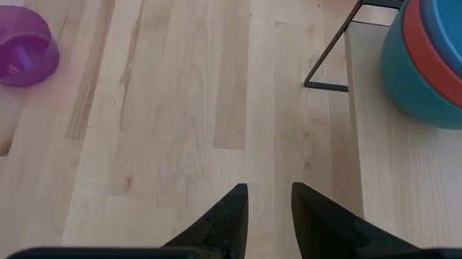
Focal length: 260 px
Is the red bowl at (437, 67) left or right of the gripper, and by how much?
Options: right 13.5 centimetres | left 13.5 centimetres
right 13.5 centimetres
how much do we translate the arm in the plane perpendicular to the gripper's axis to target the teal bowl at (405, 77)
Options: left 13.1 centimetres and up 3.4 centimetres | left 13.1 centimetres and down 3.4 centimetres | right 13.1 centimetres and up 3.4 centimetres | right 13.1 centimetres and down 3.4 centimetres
right 13.1 centimetres and up 3.4 centimetres
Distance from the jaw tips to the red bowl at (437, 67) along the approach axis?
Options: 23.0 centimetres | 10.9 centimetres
10.9 centimetres
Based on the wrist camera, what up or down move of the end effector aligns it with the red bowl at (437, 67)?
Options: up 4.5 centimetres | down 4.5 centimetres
up 4.5 centimetres
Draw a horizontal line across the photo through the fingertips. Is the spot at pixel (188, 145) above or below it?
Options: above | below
above
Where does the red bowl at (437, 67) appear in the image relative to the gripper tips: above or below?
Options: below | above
above
